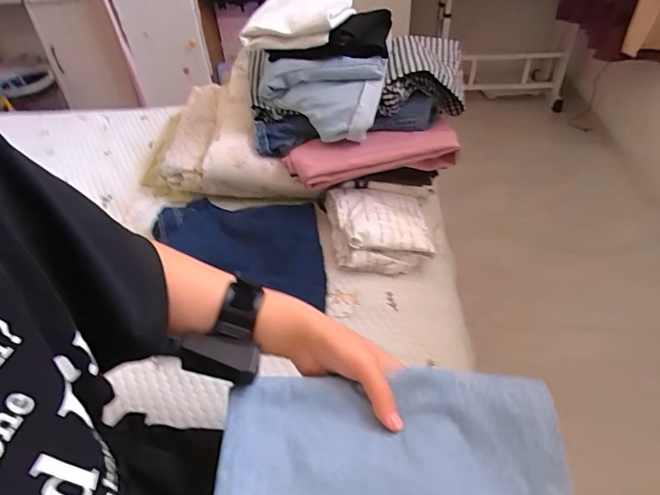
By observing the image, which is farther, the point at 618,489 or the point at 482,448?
the point at 618,489

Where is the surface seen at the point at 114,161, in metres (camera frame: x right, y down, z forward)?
(-0.480, -0.191, 0.998)

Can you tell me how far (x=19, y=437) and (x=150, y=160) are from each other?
2.351ft

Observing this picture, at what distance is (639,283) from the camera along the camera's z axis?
4.255ft

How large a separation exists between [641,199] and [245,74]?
1245mm

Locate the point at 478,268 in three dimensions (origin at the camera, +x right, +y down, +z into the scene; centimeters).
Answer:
(41.3, 5.9, 133.4)

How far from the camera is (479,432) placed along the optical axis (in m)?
0.373

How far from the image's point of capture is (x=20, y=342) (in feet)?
0.768

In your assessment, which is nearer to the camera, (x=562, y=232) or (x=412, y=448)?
(x=412, y=448)

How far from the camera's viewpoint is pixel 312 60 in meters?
0.718

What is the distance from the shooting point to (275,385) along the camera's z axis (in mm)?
414

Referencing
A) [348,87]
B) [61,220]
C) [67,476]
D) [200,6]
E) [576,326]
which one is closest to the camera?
[67,476]

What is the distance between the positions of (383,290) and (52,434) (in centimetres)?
50.0

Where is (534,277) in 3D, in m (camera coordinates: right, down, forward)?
(0.522, 0.075, 1.233)

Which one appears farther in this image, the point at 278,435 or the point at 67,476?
the point at 278,435

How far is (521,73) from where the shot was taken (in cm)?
193.2

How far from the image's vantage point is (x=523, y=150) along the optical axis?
1739mm

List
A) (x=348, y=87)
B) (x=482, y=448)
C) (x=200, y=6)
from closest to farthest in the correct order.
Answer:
(x=482, y=448), (x=348, y=87), (x=200, y=6)

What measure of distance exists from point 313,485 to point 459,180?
1.493 meters

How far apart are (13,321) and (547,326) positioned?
3.827 ft

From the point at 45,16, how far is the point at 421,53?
63.93 inches

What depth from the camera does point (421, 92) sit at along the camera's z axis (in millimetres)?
759

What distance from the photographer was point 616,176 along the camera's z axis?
5.143 ft
